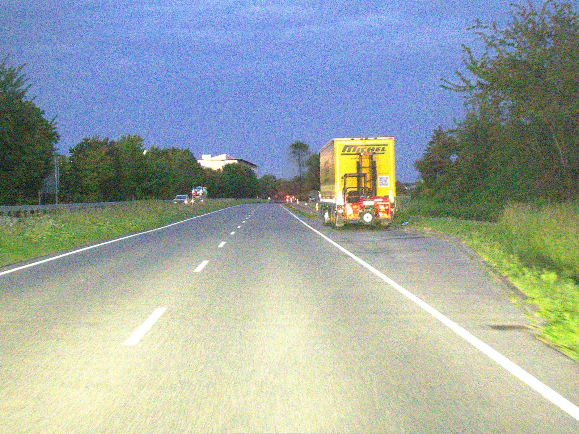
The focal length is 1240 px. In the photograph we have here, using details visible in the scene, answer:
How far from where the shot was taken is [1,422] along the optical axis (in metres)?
8.31

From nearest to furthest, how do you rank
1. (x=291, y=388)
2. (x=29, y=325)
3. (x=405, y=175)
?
(x=291, y=388), (x=29, y=325), (x=405, y=175)

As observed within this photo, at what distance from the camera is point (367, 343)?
12830mm

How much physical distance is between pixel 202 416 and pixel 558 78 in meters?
46.3

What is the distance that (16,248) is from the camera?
1077 inches

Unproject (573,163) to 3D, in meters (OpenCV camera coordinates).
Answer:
(12.95, -2.44, 56.64)

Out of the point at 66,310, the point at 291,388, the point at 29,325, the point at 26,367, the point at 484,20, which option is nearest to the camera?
the point at 291,388

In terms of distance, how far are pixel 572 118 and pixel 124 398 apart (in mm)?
52896

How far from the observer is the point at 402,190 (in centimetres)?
5293

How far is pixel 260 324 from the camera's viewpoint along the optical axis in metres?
14.7

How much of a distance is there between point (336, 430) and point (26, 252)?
67.8 feet

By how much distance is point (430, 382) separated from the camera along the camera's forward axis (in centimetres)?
1011

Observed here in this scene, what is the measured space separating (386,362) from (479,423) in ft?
10.00

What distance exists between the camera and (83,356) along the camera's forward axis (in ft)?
38.5

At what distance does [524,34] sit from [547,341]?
44914 millimetres

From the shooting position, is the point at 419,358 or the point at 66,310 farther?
the point at 66,310

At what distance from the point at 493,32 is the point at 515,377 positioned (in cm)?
4683

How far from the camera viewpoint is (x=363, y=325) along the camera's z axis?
47.8 feet

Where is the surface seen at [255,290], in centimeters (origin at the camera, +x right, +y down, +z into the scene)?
(-55, 117, 1995)

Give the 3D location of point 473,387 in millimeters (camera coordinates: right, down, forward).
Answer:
(1479, 1362, 9965)

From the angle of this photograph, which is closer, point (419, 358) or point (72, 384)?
point (72, 384)

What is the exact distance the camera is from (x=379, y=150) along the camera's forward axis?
5274 cm

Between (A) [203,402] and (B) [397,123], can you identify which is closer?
(A) [203,402]
